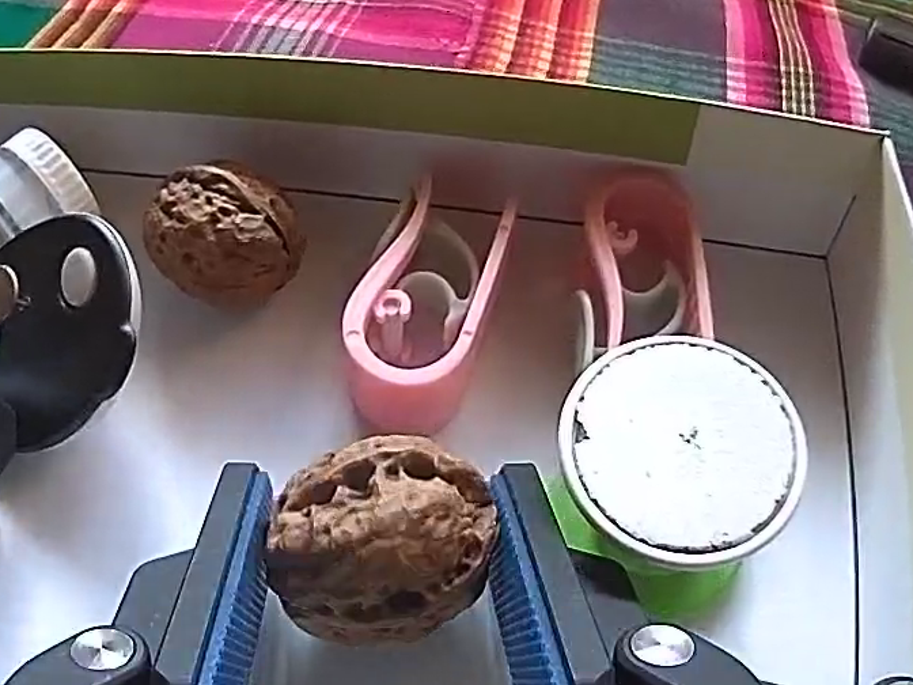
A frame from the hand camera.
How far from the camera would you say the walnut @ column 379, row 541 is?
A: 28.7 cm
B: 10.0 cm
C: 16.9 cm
B: 10.0 cm
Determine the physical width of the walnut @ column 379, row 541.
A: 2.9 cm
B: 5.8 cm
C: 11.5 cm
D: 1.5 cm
A: 2.9 cm
